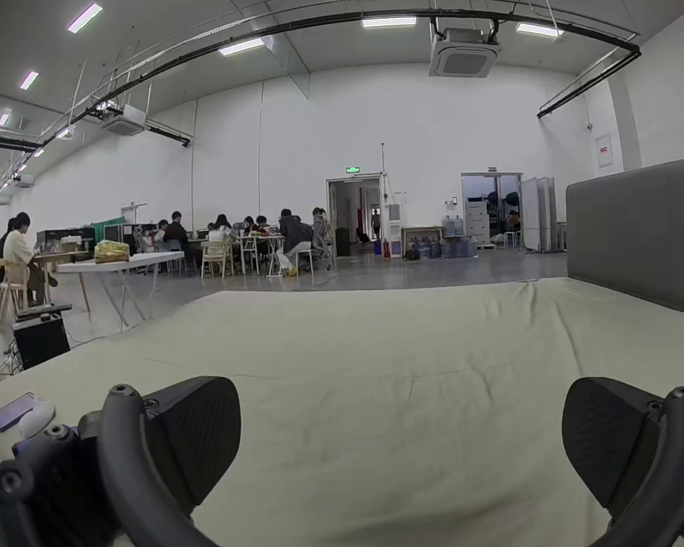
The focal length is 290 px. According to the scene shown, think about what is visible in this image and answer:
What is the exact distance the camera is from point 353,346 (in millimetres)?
784

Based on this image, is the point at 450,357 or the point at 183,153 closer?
the point at 450,357

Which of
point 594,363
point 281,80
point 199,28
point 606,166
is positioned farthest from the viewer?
point 281,80

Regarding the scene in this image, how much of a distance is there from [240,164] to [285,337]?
795.0cm

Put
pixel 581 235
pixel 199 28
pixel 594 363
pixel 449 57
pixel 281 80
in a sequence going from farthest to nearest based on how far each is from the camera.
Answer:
1. pixel 281 80
2. pixel 199 28
3. pixel 449 57
4. pixel 581 235
5. pixel 594 363

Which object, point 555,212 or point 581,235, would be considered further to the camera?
point 555,212

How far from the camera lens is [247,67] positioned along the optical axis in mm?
6237

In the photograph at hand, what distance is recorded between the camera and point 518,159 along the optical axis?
6.123 metres

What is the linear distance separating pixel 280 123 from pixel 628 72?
32.749 feet

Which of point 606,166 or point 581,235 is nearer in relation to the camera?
point 581,235

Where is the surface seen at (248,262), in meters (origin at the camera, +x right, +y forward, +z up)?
(-1.981, 5.941, 0.204)

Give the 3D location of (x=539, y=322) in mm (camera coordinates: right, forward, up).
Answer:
(593, 733, -170)

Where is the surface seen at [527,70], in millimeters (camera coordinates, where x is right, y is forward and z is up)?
(5030, 5493, 5712)

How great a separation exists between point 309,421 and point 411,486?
0.221m

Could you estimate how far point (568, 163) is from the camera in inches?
227.36

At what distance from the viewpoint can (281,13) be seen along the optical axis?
4097 millimetres

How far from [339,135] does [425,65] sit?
3117 millimetres

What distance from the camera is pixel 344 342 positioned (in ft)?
2.697

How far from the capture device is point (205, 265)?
575.6cm

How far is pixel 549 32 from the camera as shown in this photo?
354.5 cm

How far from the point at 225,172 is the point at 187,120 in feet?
8.627

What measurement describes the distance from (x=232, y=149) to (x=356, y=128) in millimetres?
3674

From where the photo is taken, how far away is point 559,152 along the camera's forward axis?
19.000 feet
